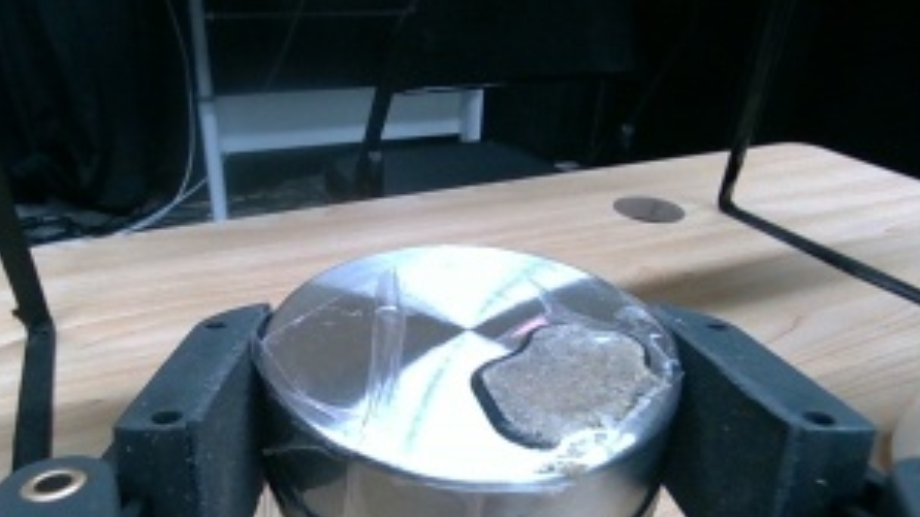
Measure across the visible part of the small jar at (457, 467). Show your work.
Real size ≈ 4.5 cm
Endpoints: (267, 467), (658, 467)
Size in the image = 658 − 267 = 391 px
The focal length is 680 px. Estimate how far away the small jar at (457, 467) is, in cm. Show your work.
Distance from the camera = focal length × real size ÷ size in the image = 680 × 4.5 ÷ 391 = 7.8 cm
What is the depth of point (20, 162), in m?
1.812
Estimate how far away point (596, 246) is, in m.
0.357
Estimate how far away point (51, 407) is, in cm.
23.7
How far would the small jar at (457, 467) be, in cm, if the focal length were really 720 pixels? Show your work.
Distance from the camera = focal length × real size ÷ size in the image = 720 × 4.5 ÷ 391 = 8.3 cm
